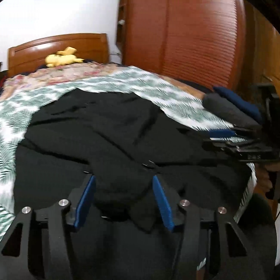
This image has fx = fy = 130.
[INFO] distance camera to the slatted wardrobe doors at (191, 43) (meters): 0.75
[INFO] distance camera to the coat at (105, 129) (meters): 0.34
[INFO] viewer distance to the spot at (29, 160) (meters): 0.21
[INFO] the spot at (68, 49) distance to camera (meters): 1.18
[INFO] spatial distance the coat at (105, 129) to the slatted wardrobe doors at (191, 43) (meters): 0.95
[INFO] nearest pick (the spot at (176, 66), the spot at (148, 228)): spot at (148, 228)
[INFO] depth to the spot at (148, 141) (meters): 0.32
